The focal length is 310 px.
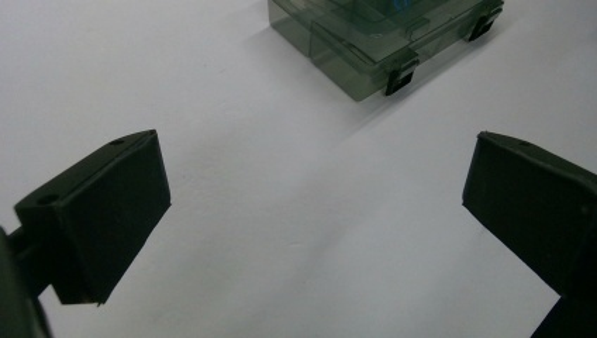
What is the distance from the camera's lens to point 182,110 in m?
0.236

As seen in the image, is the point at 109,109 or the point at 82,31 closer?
the point at 109,109

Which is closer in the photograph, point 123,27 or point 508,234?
point 508,234

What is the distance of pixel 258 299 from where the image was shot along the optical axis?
17.1 cm

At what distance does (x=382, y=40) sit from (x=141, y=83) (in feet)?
0.632

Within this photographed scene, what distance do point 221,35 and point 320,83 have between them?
4.19 inches

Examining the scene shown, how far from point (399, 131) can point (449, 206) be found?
0.066m

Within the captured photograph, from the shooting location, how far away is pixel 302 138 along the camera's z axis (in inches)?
8.95

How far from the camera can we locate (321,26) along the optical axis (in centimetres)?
24.5

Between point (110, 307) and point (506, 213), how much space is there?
0.189 metres

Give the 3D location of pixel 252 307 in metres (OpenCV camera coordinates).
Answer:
(-0.025, 0.077, 0.169)

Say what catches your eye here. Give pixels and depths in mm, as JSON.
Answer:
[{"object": "box", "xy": [380, 42], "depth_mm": 221}]

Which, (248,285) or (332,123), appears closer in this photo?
(248,285)

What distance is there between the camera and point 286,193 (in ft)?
0.671

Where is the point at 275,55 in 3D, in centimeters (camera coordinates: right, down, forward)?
(-2.1, -10.1, 27.1)

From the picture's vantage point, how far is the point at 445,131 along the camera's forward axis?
0.236 metres

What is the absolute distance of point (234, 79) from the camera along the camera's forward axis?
0.834 ft

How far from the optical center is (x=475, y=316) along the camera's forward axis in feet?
0.562
